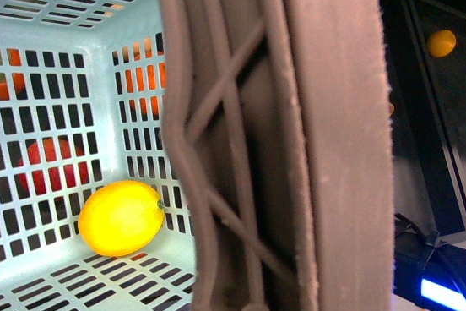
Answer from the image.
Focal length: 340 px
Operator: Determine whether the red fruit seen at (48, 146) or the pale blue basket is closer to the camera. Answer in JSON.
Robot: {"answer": "pale blue basket"}
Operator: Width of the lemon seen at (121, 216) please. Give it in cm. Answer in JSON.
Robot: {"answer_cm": 7.5}
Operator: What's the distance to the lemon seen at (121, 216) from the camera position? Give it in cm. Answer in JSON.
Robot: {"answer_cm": 29.1}
